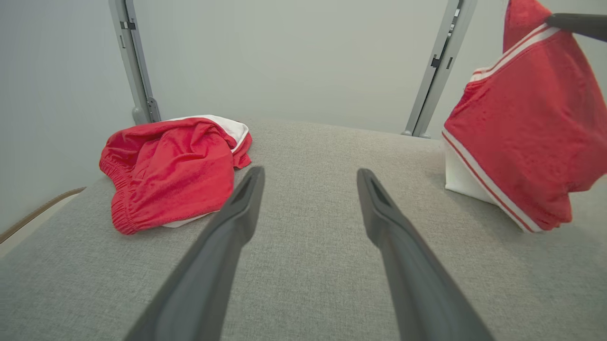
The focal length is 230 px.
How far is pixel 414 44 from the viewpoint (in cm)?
69.3

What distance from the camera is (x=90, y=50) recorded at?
565 mm

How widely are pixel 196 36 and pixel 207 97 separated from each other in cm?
20.2

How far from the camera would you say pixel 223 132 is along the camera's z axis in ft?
1.056

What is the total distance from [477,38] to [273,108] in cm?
67.4

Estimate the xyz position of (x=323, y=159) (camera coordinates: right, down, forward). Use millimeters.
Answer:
(32, -7, 358)

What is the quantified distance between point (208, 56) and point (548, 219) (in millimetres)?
902

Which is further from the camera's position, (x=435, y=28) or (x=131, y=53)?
(x=131, y=53)

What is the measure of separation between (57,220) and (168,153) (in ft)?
0.454

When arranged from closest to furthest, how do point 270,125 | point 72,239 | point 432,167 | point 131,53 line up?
point 72,239 < point 432,167 < point 270,125 < point 131,53

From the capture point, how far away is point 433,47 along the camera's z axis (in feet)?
2.269

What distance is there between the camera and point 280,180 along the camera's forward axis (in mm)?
307

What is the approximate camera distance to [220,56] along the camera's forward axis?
77.1 cm

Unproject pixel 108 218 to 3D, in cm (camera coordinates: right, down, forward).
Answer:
(-20.9, 5.8, 24.2)

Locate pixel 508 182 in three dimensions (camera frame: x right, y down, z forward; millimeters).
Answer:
(229, 20, 249)

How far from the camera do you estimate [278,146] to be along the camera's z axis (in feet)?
1.253

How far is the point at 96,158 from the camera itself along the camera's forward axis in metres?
0.629

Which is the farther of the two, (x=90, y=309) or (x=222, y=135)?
(x=222, y=135)

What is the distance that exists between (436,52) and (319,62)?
36.2 centimetres

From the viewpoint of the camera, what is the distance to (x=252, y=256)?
217 millimetres

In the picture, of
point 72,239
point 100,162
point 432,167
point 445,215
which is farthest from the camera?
point 432,167

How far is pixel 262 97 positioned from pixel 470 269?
76.7cm

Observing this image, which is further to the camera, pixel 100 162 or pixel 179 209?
pixel 100 162
